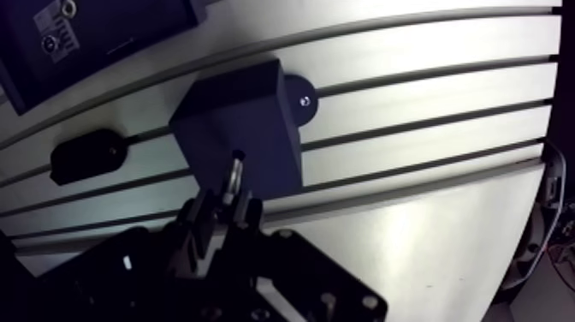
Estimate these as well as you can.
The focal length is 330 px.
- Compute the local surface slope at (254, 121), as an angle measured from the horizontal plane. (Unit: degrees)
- roughly 2°
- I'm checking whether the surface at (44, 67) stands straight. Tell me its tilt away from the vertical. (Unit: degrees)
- roughly 87°
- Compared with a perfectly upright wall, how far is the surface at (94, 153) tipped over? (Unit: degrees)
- roughly 68°
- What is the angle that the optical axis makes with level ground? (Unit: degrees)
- roughly 57°
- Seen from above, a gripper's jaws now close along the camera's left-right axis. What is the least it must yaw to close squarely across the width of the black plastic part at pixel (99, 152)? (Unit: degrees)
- roughly 77°
